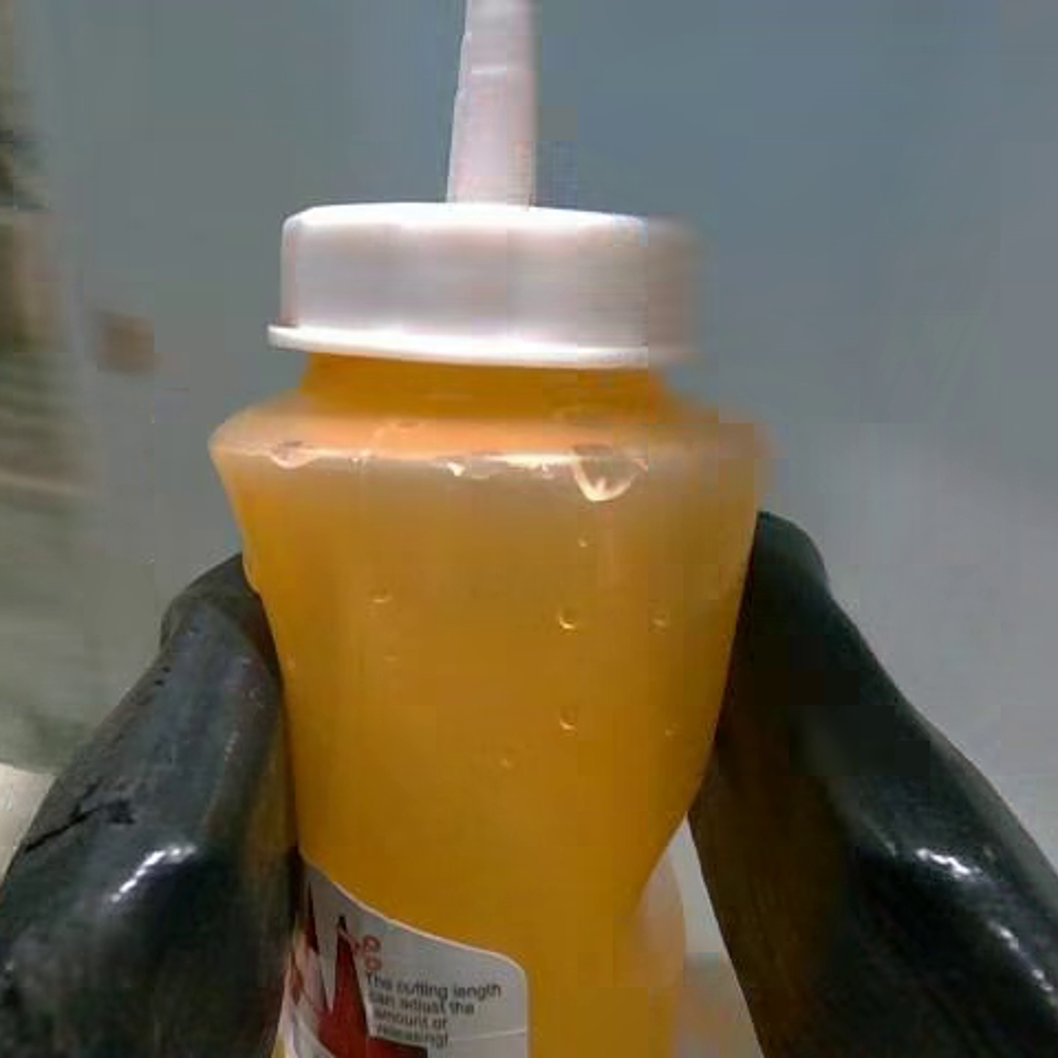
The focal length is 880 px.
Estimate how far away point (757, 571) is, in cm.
7.4
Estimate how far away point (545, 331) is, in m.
0.064
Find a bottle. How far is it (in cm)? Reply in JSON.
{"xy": [497, 527], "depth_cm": 6.1}
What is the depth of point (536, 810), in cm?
6.7
